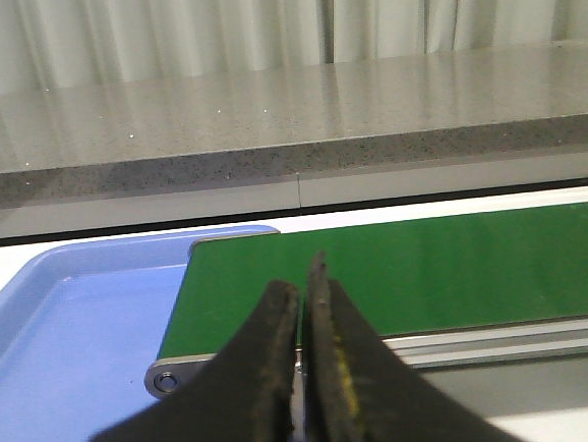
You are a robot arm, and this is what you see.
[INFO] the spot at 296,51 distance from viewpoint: 43.5 inches.
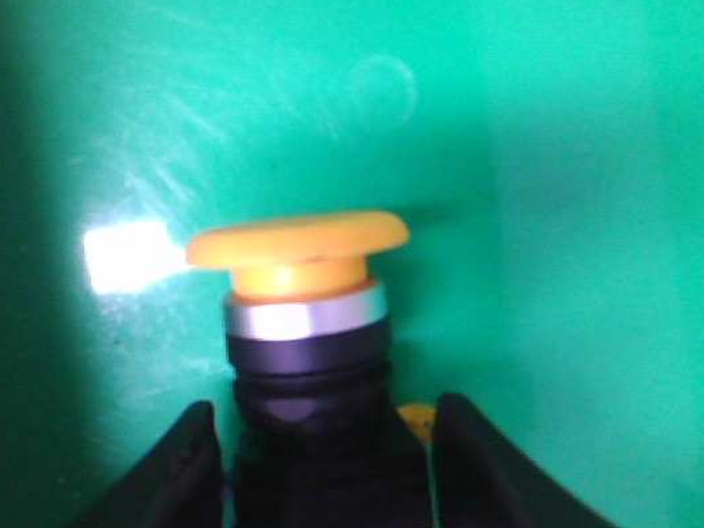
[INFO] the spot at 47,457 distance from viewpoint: 4.9 inches.
